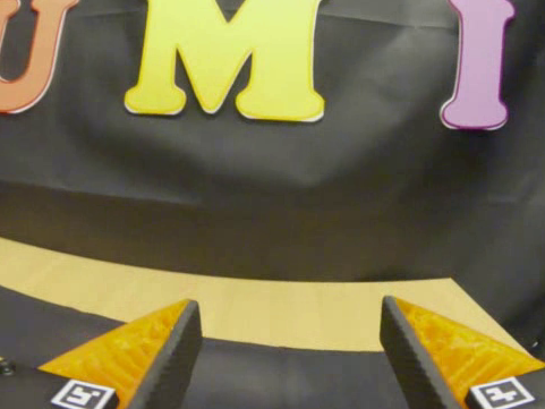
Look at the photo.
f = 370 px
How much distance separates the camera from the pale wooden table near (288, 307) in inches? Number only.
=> 24.3
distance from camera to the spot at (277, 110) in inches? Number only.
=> 23.9
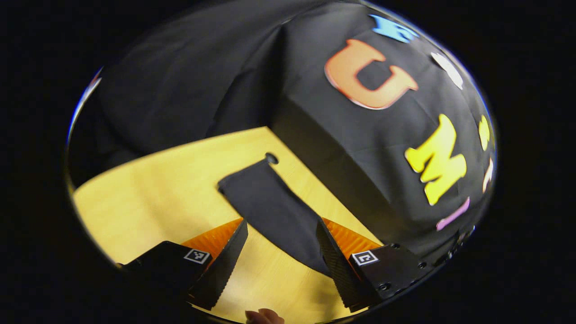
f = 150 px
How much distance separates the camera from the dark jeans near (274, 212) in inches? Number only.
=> 12.4
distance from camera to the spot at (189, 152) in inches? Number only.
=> 10.6
